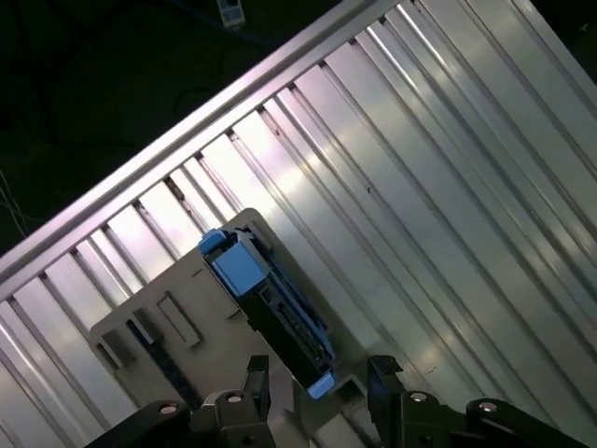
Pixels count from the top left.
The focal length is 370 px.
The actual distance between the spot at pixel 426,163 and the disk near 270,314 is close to 10 inches.
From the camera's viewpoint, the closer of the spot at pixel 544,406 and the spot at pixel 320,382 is the spot at pixel 320,382.
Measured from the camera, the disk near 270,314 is 9 inches away.
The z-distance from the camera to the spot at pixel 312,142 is 15 inches.
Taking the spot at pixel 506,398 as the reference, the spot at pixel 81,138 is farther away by 33 inches.
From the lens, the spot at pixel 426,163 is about 15 inches away.
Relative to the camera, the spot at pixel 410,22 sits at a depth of 15 inches.
